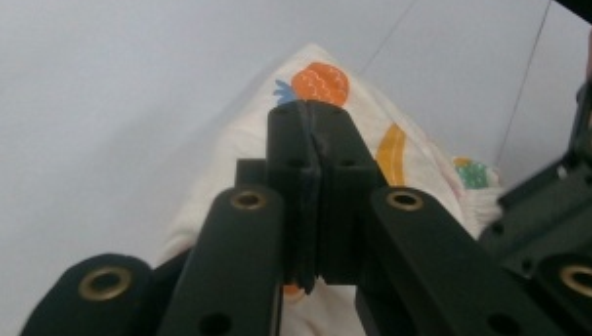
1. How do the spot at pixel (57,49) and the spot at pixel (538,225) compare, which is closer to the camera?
The spot at pixel (538,225).
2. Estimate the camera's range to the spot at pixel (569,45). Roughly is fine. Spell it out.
Thirty-five centimetres.
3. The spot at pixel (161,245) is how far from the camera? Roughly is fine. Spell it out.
Fifteen centimetres.
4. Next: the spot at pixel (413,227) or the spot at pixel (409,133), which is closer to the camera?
The spot at pixel (413,227).
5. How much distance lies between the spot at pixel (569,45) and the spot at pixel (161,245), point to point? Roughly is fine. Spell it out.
Thirty-five centimetres.
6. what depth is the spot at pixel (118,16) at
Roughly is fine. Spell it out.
Twenty centimetres.
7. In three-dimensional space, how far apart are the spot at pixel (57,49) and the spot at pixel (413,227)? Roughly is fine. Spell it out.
Seventeen centimetres.
